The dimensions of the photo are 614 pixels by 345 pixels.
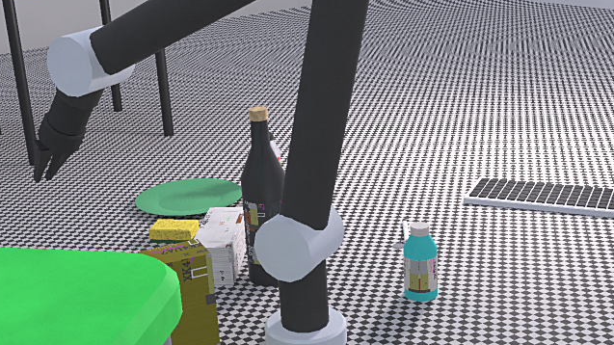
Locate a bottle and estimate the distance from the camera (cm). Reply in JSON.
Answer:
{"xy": [260, 191], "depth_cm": 146.0}

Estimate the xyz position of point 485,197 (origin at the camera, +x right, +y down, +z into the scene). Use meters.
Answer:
(0.359, 0.050, 1.820)

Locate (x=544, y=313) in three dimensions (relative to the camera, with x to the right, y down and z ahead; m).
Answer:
(0.360, 0.215, 1.374)

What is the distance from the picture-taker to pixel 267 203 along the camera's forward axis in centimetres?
146.7

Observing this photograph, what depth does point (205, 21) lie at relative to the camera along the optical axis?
1.22 metres

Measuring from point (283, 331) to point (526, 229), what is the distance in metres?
0.61

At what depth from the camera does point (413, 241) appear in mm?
1413

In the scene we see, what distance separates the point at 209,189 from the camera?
1992 millimetres

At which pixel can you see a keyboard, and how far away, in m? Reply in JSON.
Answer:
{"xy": [585, 200], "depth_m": 1.766}

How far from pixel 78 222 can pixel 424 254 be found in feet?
2.63

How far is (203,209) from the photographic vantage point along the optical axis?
1855 millimetres

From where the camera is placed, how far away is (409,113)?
2532 millimetres

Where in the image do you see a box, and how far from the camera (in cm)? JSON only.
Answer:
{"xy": [224, 242], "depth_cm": 152.5}

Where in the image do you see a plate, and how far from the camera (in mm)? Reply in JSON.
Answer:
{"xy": [188, 197], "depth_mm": 1955}

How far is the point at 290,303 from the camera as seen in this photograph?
4.172ft

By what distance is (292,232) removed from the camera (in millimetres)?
1212

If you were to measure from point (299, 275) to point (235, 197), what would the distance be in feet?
2.31

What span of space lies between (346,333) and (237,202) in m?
0.66
